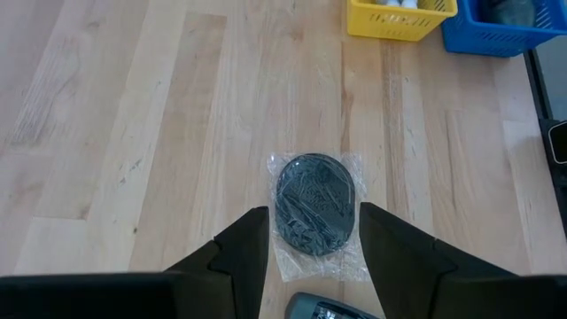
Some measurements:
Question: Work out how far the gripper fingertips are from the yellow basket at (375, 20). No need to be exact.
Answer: 11 inches

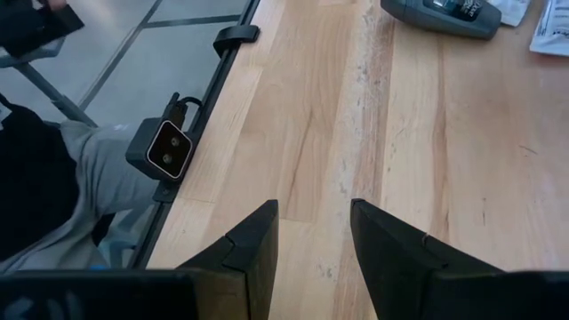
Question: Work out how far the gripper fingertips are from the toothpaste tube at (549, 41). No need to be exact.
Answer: 11 inches

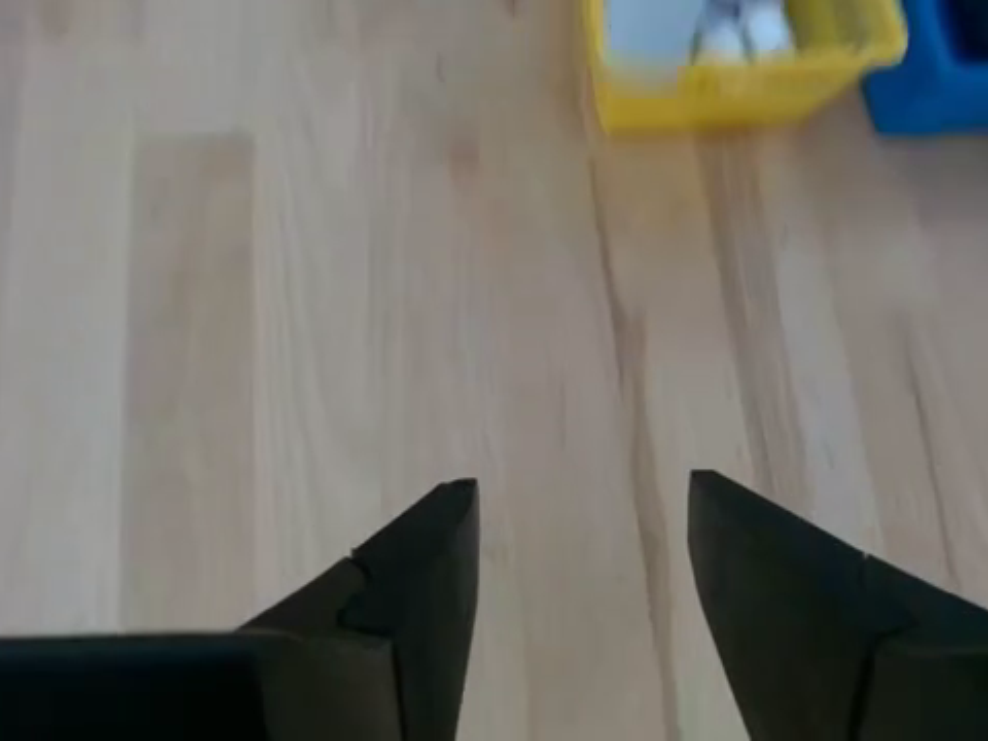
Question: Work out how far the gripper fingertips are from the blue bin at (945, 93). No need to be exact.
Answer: 9 inches

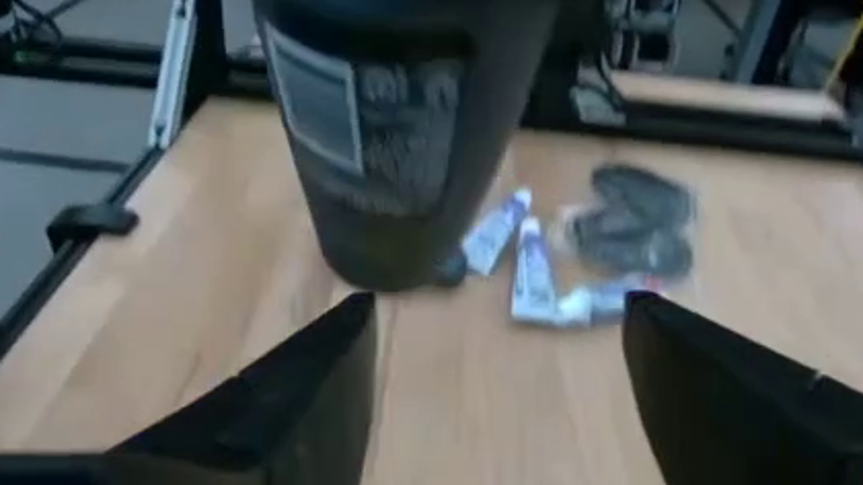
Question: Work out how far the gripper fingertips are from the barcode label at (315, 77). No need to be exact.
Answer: 2 inches

